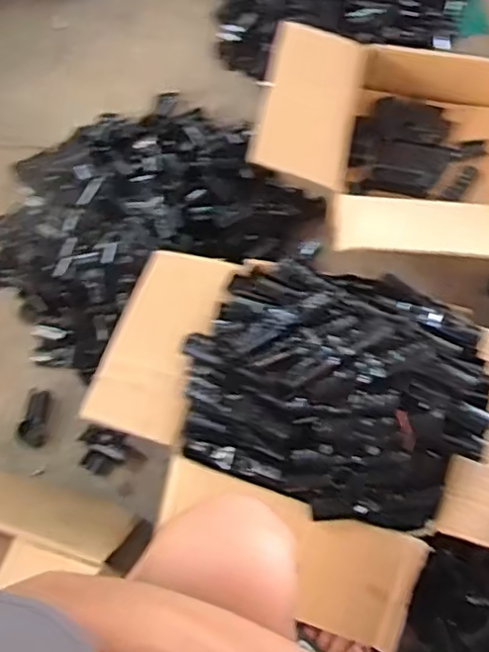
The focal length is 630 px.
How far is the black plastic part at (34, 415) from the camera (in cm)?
92.6
